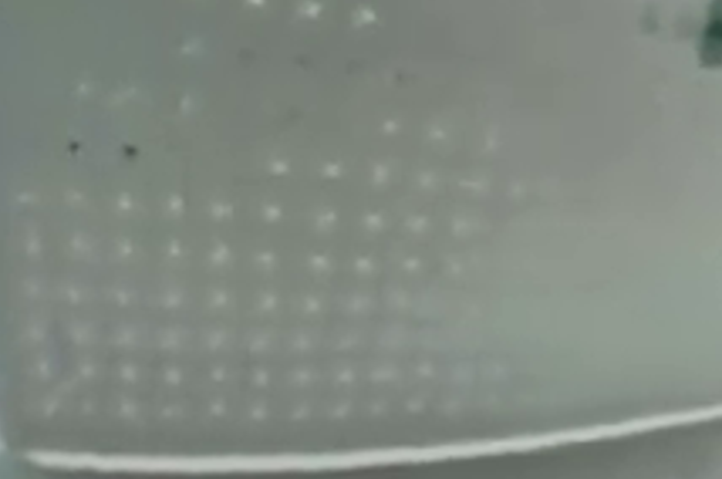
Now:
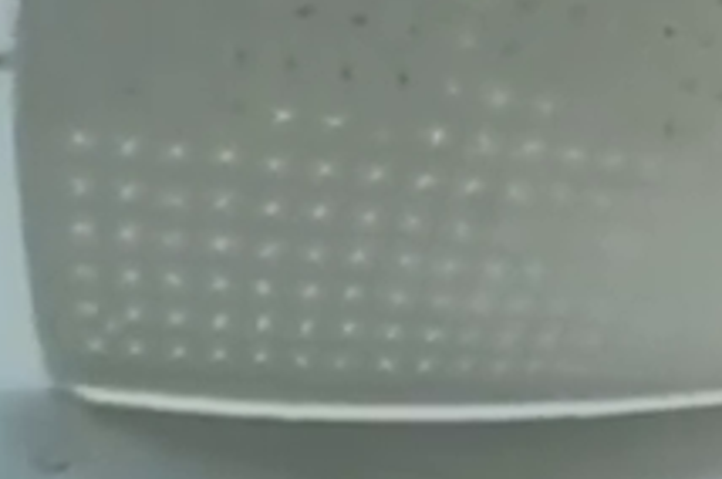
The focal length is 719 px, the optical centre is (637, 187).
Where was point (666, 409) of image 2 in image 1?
[618, 436]
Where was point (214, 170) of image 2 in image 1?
[161, 221]
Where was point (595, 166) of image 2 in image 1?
[533, 197]
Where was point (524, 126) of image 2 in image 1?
[463, 161]
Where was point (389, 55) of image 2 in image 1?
[328, 96]
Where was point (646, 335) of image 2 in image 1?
[593, 363]
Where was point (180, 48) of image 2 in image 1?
[122, 97]
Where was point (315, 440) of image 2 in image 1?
out of view
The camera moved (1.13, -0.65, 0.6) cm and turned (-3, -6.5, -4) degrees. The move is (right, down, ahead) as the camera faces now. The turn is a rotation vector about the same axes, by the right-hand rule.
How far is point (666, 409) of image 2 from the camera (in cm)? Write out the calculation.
Match in image 1: (618, 436)
Lens distortion: too large to triangulate
Estimated depth ≈ 54.1 cm
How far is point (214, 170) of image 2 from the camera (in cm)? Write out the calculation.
Match in image 1: (161, 221)
Lens distortion: too large to triangulate
Estimated depth ≈ 30.5 cm
